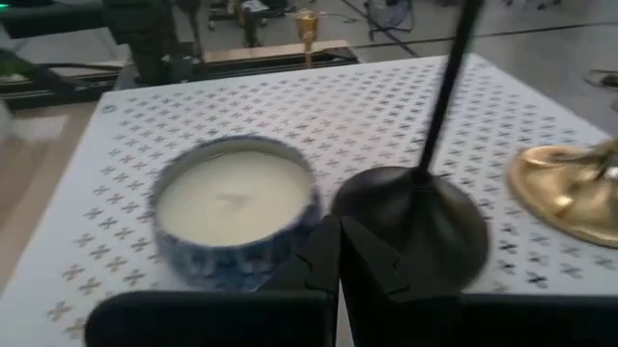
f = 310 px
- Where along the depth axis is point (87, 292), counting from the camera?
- 11.7cm.
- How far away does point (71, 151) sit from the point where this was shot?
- 42.8cm.
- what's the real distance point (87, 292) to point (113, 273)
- 1.0cm.
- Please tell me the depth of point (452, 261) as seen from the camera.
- 11.5cm.
